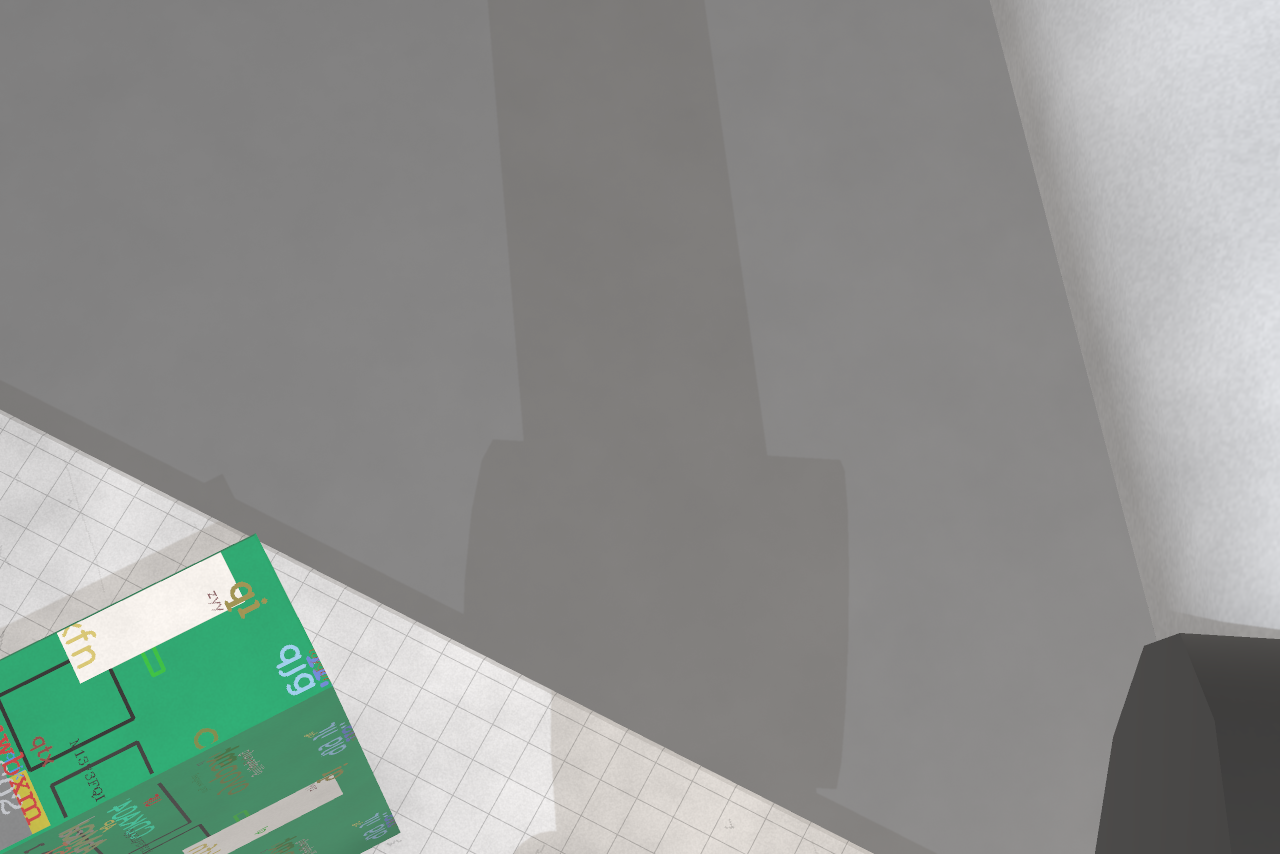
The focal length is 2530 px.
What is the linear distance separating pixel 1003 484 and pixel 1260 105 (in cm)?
132.8

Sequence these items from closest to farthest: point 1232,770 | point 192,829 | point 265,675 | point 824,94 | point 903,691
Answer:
point 1232,770
point 265,675
point 192,829
point 903,691
point 824,94

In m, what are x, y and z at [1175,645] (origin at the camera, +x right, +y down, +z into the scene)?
(0.056, 0.023, 0.265)

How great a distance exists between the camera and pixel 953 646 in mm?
1582

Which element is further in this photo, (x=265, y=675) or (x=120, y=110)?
(x=120, y=110)

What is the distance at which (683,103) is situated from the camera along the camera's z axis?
1728 mm

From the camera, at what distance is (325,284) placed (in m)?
1.682

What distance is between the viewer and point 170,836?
2.551 ft

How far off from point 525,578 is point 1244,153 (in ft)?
4.311

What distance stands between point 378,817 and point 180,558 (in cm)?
13.9

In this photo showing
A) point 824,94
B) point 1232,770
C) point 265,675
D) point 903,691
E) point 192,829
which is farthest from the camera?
point 824,94

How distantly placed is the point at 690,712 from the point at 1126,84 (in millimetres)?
1266

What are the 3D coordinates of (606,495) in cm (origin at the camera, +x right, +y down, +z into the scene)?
(-2.2, 4.4, 162.3)

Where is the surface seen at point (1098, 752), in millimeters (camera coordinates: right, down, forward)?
(282, 200, 1556)

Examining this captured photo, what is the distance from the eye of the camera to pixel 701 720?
1567 millimetres

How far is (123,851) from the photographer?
0.767 m

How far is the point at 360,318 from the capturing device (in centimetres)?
167.2

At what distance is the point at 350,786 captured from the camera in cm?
82.7

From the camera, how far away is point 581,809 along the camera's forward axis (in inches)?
35.88

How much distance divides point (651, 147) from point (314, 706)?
102.0 centimetres

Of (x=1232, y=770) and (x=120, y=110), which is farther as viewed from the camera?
(x=120, y=110)

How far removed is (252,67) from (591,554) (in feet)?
1.402
